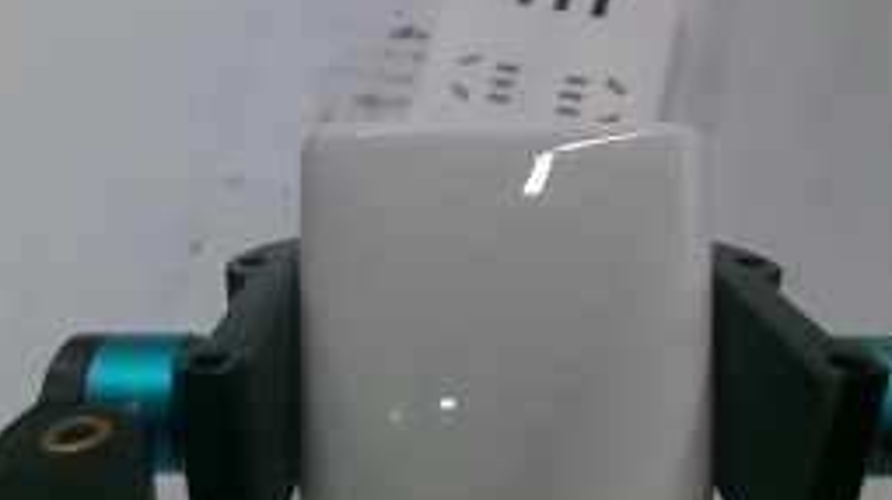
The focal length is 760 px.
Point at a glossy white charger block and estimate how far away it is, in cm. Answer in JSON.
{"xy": [505, 243], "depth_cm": 9.0}
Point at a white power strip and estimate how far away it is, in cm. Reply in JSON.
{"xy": [554, 50], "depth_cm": 27.7}
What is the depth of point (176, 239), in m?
0.30
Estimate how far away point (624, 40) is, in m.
0.27
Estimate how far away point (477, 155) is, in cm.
9.1
